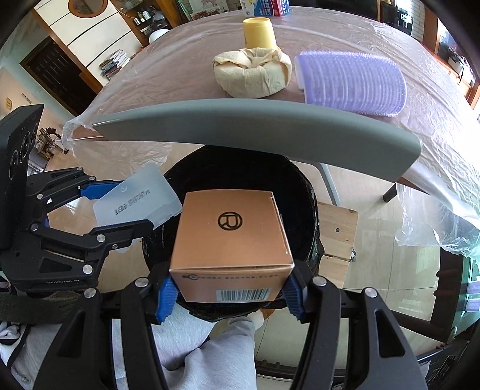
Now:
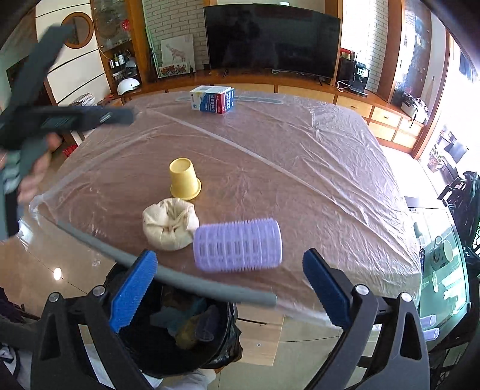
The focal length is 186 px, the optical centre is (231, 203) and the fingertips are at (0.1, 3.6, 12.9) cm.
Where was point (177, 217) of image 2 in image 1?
[262, 57]
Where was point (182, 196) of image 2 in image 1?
[262, 46]
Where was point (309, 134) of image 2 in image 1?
[376, 35]
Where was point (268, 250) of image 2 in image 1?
[394, 89]
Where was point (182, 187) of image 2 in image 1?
[261, 37]
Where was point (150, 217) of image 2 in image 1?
[224, 58]
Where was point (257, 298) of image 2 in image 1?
[404, 136]
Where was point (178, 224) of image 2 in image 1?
[267, 59]
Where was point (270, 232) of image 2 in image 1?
[394, 71]
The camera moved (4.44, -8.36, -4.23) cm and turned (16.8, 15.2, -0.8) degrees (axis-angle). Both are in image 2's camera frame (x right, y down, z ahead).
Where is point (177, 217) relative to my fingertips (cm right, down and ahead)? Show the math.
Match in image 1: (262, 57)
Lens distortion: too large to triangulate
Depth by eye ≈ 17.1 cm
Right of the camera ≈ -5.2 cm
Down from the camera ≈ 1.4 cm
From the fingertips = (right, down, depth) - fingertips = (-5.2, 1.4, 17.1) - (0.1, 3.6, 12.9) = (-5.3, -2.2, 4.2) cm
Between the fingers? no
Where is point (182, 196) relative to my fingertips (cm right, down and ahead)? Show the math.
Match in image 1: (262, 46)
Lens distortion: too large to triangulate
Depth by eye ≈ 20.4 cm
Right of the camera = (x - centre x) × depth / focal length = (182 - 231) × 20.4 / 186 = -5.4 cm
Down from the camera = (y - centre y) × depth / focal length = (196 - 203) × 20.4 / 186 = -0.8 cm
From the fingertips = (right, down, depth) - fingertips = (-5.4, -0.8, 20.4) - (0.1, 3.6, 12.9) = (-5.5, -4.4, 7.5) cm
Between the fingers? no
